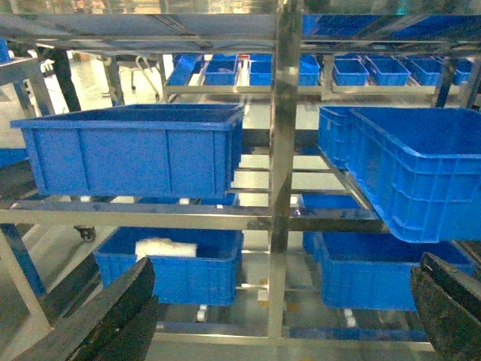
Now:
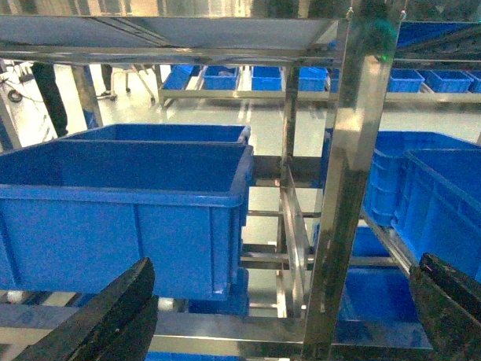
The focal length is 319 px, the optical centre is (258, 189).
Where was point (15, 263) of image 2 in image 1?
[87, 175]
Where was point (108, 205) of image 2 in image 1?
[149, 131]
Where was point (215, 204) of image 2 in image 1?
[216, 128]
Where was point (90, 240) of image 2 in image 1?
[137, 156]
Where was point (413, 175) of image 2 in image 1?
[354, 123]
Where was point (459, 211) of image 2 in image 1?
[371, 135]
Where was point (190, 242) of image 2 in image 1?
[200, 155]
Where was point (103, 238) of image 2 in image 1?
[145, 154]
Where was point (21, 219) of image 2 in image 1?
[93, 142]
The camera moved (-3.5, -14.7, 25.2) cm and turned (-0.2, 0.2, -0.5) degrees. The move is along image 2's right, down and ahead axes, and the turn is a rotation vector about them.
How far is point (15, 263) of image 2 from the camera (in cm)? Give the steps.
In image 1: (87, 175)
Lens distortion: small
With the camera's turn undone = (87, 175) rotated by (0.2, -0.2, 0.5) degrees = (86, 172)
Shift in y = 172 - 263 = -91 px
Pixels from centre = 172 - 189 = -17 px
Depth = (focal length * move down - pixels from centre * move ahead) / shift = (319 * (-14.7) - (-17) * 25.2) / (-91) = (-4689.3 - (-428.4)) / (-91) = -4260.9 / (-91) = 46.8 cm
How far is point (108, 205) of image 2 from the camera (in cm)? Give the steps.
In image 1: (149, 131)
Lens distortion: small
With the camera's turn undone = (149, 131) rotated by (0.2, -0.2, 0.5) degrees = (148, 129)
Shift in y = 129 - 205 = -76 px
Pixels from centre = 129 - 189 = -60 px
Depth = (focal length * move down - pixels from centre * move ahead) / shift = (319 * (-14.7) - (-60) * 25.2) / (-76) = (-4689.3 - (-1512)) / (-76) = -3177.3 / (-76) = 41.8 cm
